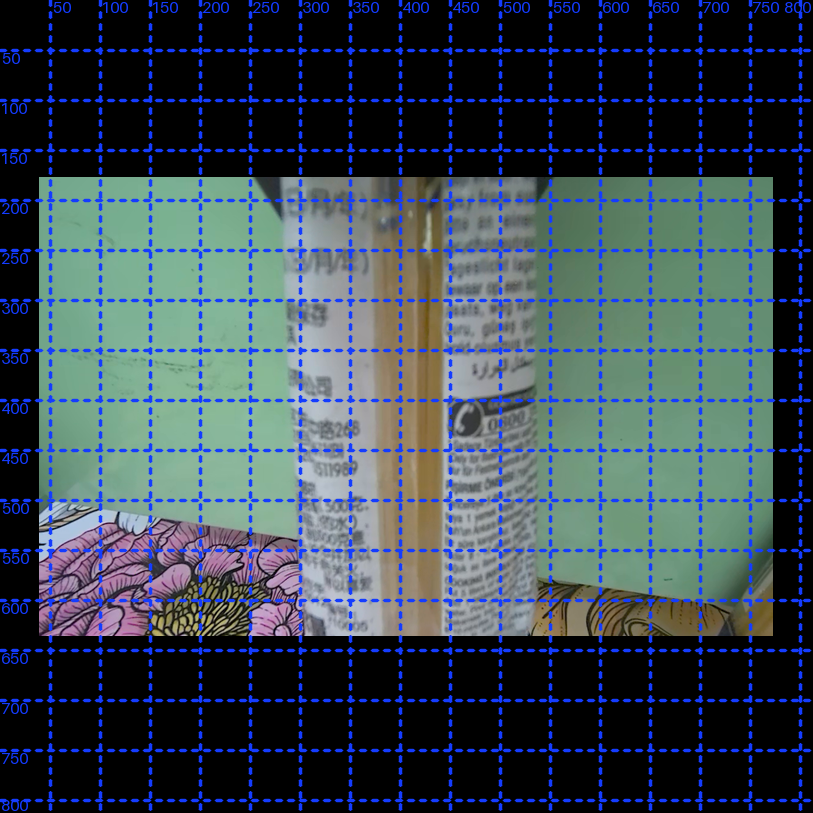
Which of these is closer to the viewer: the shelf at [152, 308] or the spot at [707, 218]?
Closer: the spot at [707, 218]
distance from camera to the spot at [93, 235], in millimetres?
The camera is 155 mm from the spot at [93, 235].
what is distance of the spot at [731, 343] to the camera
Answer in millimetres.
Estimated at 130 mm.
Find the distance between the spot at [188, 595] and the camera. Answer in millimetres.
The depth is 299 mm.
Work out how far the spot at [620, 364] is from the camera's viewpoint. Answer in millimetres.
The camera is 140 mm from the spot at [620, 364].
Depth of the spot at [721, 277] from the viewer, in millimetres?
Around 122 mm.
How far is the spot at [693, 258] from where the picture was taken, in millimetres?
Estimated at 121 mm.
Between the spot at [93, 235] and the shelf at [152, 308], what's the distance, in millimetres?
I'd say 27 mm.
